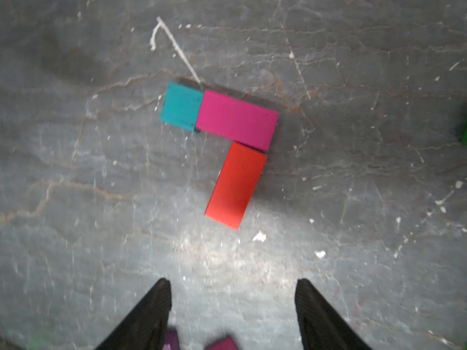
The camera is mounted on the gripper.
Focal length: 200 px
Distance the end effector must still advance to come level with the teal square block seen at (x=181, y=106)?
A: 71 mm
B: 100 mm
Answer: B
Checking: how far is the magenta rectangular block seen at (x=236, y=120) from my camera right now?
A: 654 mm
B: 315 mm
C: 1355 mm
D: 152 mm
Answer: D
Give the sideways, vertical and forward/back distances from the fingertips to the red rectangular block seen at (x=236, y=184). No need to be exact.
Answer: left by 2 mm, up by 13 mm and forward by 72 mm
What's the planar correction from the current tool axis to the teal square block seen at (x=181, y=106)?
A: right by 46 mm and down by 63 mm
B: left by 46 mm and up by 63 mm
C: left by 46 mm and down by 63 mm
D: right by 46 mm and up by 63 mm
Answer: B
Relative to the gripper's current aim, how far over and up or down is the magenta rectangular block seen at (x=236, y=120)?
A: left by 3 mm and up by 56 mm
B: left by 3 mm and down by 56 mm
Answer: A
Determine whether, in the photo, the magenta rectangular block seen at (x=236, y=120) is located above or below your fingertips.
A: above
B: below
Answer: A
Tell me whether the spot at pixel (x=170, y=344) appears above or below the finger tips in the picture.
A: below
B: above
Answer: A
